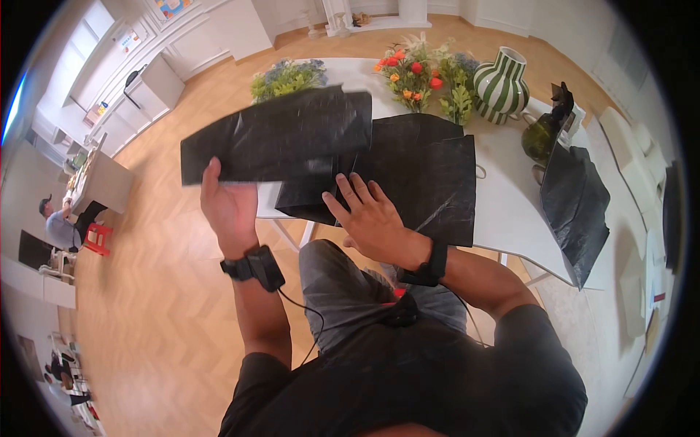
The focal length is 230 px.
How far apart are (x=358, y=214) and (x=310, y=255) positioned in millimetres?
300

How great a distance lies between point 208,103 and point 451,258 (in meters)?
2.68

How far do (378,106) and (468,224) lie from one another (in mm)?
361

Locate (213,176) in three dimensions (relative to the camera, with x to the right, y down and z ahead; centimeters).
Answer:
(-16.4, -5.5, 25.7)

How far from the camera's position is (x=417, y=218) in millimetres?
383

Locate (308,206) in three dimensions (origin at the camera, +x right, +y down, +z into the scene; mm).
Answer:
(-60, -23, 437)

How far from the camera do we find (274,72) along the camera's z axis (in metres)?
0.56

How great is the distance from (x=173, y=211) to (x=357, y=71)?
1.84 m

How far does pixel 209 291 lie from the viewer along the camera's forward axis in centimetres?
124.8

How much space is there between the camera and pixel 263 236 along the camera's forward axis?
45.20 inches

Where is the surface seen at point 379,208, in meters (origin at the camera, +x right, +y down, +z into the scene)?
(0.061, -0.015, 0.344)

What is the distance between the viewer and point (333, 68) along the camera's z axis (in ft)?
1.96

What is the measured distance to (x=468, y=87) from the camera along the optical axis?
16.20 inches

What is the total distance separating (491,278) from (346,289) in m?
0.36

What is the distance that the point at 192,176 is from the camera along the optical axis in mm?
261

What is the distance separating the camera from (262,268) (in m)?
0.28

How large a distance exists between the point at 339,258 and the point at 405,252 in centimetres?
33.0

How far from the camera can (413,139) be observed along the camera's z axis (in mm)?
426
